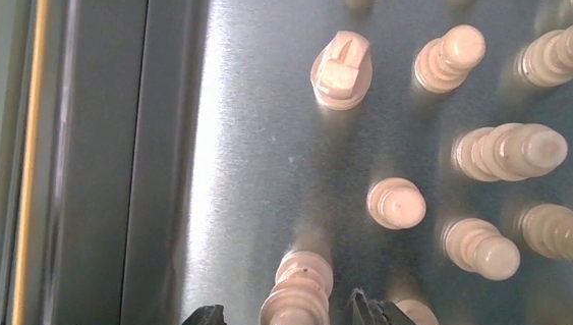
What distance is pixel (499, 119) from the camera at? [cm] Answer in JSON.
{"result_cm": 13.6}

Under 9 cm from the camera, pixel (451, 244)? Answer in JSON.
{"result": false}

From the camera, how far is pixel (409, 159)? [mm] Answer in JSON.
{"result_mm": 139}

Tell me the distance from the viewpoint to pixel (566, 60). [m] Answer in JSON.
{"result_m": 0.116}

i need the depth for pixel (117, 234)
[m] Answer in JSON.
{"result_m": 0.142}

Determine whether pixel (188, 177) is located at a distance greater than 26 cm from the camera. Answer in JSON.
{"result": false}

